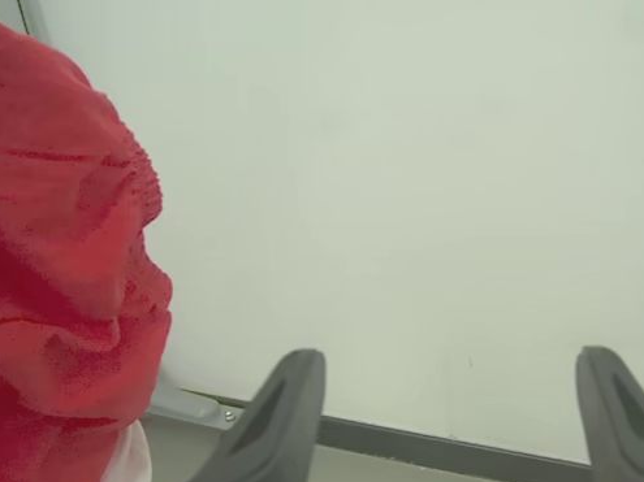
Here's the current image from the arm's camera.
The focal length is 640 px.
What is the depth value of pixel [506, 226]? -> 633 mm
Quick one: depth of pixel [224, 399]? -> 951 mm
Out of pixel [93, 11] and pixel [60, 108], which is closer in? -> pixel [60, 108]
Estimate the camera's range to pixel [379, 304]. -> 752 mm
